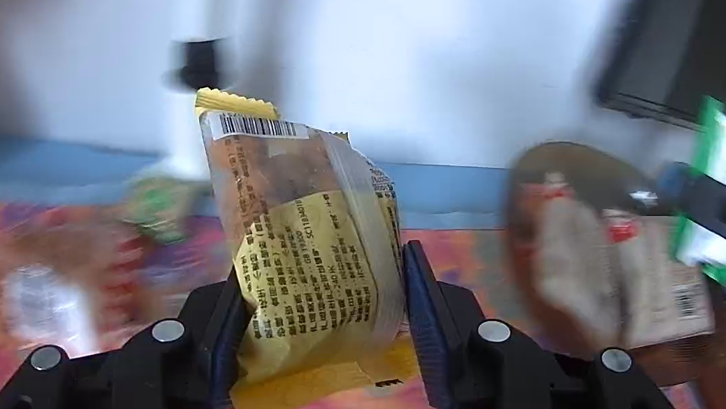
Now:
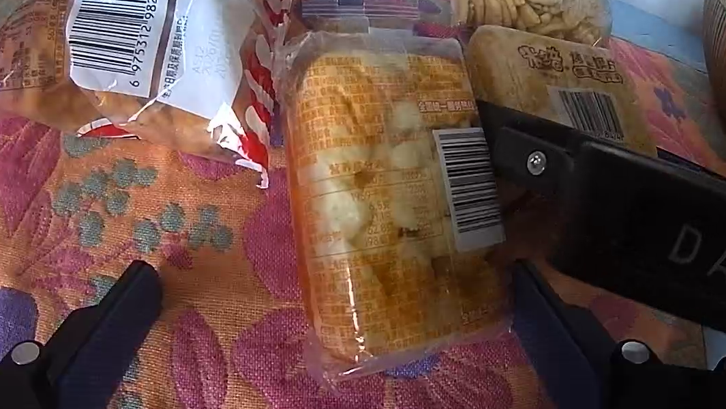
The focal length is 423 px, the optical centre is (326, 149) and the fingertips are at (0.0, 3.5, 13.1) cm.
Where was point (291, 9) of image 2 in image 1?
[135, 279]
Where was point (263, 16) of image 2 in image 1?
[109, 298]
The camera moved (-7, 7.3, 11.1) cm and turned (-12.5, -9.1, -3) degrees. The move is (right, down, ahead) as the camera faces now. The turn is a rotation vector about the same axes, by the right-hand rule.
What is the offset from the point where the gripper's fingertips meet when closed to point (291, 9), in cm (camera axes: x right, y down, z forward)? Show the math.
Same point in image 1: (135, 279)
Lens distortion: too large to triangulate
Estimated depth: about 16.5 cm
Right of the camera: about -1.4 cm
Down from the camera: about -5.7 cm
Offset = (right, down, depth) - fingertips = (-1.4, -5.7, 16.5) - (0.0, 3.5, 13.1) = (-1.4, -9.2, 3.4) cm
Between the fingers? no
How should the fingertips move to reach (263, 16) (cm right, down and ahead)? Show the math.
Same point in image 1: (109, 298)
Lens distortion: too large to triangulate
Estimated depth: about 12.9 cm
Right of the camera: about -2.0 cm
Down from the camera: about -4.2 cm
Offset = (right, down, depth) - fingertips = (-2.0, -4.2, 12.9) - (0.0, 3.5, 13.1) = (-2.0, -7.7, -0.2) cm
Between the fingers? no
